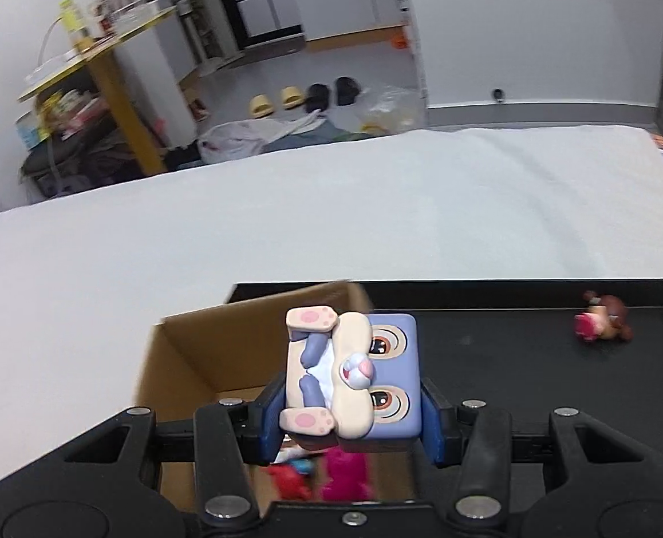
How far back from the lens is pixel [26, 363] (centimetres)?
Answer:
Its depth is about 45.3 centimetres.
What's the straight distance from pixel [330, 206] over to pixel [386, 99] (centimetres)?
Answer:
102.4 centimetres or so.
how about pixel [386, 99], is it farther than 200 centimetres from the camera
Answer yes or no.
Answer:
No.
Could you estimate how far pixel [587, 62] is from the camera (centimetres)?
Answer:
Roughly 114.8 centimetres.
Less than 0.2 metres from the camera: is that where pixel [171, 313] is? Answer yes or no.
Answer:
No.
